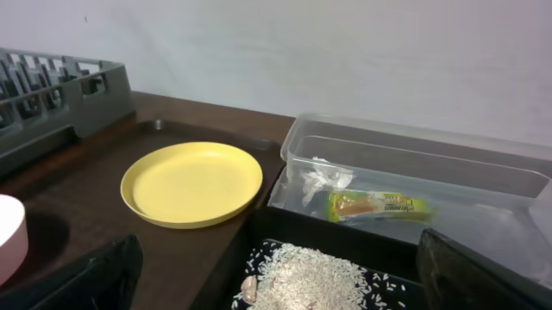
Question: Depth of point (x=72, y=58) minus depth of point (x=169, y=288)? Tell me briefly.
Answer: It's 0.345 meters deeper.

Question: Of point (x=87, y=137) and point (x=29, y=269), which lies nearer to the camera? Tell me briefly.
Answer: Point (x=29, y=269) sits closer.

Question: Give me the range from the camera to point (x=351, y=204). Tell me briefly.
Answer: I'd estimate 0.339 meters.

